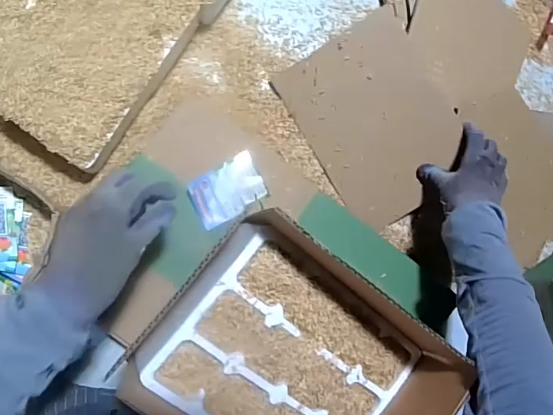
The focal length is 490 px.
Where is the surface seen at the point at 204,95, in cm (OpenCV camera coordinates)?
(-8.9, -13.9, 58.8)

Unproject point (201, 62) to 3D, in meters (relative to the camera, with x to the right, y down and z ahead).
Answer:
(-0.095, -0.183, 0.594)

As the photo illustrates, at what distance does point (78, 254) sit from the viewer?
35.0cm

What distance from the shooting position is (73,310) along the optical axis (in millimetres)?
338

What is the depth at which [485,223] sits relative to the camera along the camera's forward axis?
19.38 inches

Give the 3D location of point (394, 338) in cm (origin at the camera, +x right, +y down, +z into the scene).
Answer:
(12.4, 14.1, 49.0)

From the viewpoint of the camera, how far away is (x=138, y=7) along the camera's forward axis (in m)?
0.509

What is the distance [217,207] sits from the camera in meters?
0.541

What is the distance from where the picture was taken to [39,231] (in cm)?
49.2

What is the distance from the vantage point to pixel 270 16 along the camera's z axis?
616 mm

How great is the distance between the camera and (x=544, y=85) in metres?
0.705

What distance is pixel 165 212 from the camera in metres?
0.416
